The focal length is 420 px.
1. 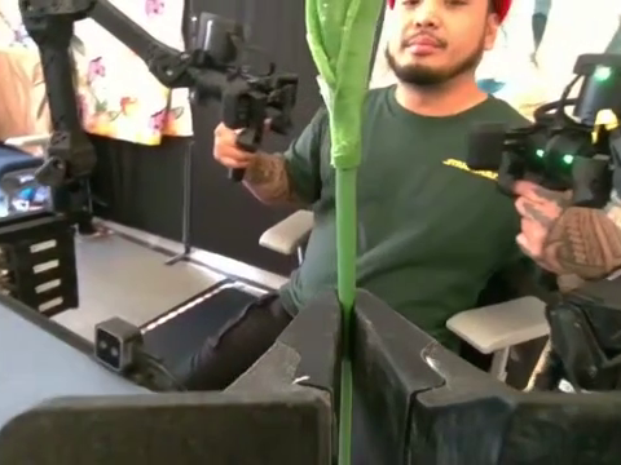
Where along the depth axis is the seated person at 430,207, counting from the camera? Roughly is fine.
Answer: 65cm.
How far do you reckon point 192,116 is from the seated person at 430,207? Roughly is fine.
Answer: 214cm.
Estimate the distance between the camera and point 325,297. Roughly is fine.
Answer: 10cm.
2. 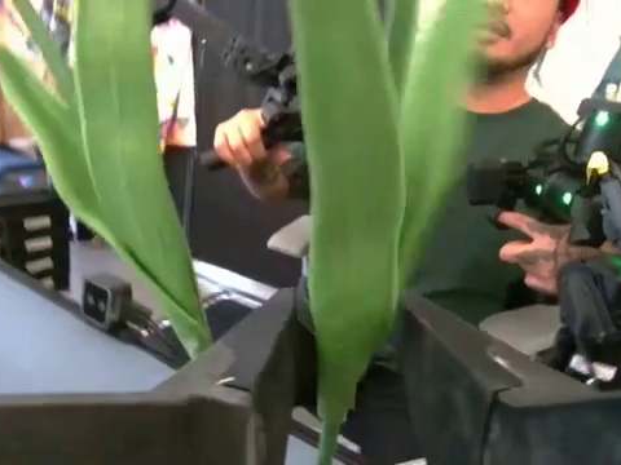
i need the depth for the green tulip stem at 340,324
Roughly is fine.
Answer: 9cm.
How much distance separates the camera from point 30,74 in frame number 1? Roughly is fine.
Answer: 240cm.
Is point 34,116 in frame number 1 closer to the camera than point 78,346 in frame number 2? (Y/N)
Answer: N.
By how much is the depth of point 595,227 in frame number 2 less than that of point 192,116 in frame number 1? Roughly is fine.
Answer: 210cm.
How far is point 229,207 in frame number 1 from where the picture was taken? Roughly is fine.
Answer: 262cm.
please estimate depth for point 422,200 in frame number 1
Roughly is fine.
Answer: 66cm.
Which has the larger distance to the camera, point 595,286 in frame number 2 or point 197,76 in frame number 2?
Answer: Point 197,76 in frame number 2.
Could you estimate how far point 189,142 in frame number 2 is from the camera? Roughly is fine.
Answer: 253cm.
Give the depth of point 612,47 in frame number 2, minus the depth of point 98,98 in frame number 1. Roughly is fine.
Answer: -91cm.
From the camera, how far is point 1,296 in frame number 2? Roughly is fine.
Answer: 47cm.
